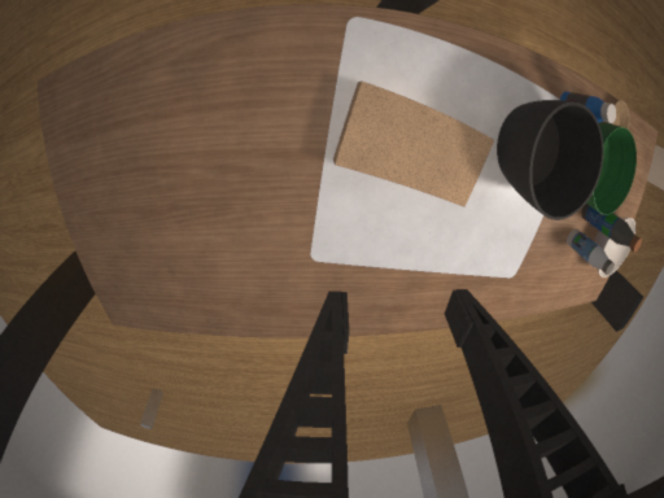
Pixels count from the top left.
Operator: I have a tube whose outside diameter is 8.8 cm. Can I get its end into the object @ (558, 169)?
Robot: yes
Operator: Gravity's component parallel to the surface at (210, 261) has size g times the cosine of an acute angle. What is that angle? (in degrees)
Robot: 90
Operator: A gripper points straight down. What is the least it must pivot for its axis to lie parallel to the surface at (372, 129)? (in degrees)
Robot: 90
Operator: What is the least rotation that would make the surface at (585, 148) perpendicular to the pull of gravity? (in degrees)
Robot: 84
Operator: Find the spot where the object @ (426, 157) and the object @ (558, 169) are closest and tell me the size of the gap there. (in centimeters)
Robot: 2.0
